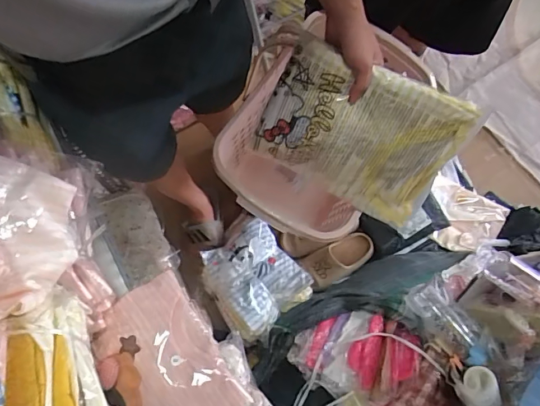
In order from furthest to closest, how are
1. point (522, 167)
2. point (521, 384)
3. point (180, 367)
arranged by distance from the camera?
point (522, 167) → point (521, 384) → point (180, 367)

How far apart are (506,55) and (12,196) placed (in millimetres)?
1587

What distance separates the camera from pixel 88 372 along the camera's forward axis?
1.438ft

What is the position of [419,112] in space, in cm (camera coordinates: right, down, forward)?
(21.6, -13.0, 63.1)

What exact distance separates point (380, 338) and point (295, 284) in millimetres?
262

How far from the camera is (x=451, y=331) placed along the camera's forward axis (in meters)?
1.038

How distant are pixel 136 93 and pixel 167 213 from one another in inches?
30.98

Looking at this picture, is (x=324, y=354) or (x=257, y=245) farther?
(x=257, y=245)

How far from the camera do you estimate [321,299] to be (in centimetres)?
116.2

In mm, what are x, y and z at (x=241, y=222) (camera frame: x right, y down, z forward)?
(-84, 59, 1305)

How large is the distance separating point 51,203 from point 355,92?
428mm

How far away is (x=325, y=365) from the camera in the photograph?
1030 mm

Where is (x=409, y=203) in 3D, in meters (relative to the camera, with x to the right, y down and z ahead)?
(0.229, 0.001, 0.721)

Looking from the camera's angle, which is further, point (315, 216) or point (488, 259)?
point (488, 259)

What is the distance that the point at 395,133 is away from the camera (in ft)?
2.117

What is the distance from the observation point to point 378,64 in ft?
2.026

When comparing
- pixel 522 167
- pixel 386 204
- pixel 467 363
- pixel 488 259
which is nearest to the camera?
pixel 386 204

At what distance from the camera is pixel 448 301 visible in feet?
3.430

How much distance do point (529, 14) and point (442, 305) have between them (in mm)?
1133

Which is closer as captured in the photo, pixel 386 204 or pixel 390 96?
pixel 390 96

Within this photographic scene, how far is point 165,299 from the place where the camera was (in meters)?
0.549

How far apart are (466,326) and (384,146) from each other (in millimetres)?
579

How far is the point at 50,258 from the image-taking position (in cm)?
43.8
